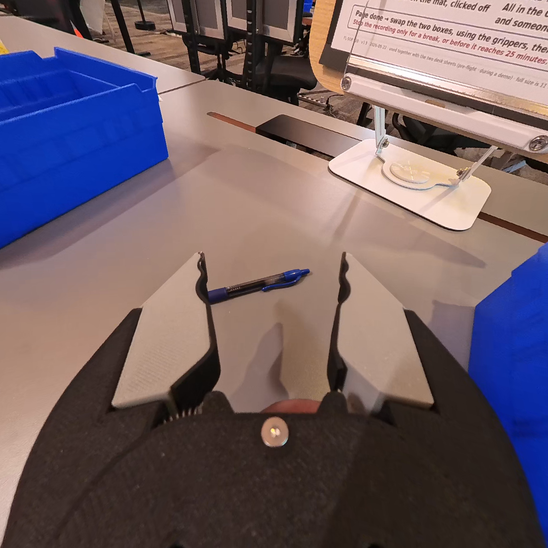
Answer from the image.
- pixel (250,244) vs pixel (505,411) closest: Pixel (505,411)
- measured depth of pixel (186,215): 30 centimeters
- pixel (221,413) to pixel (125,375) straight line: 3 centimeters
